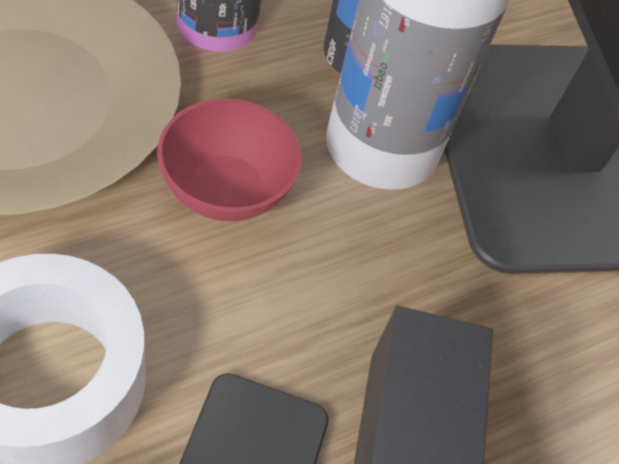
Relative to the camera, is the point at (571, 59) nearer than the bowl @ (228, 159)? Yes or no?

No

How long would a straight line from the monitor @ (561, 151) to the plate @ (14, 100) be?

412 millimetres

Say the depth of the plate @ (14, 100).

586 millimetres

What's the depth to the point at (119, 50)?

621 millimetres

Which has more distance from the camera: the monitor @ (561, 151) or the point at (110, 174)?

The monitor @ (561, 151)

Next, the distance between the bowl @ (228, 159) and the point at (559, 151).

254 millimetres

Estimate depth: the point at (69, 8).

635 millimetres

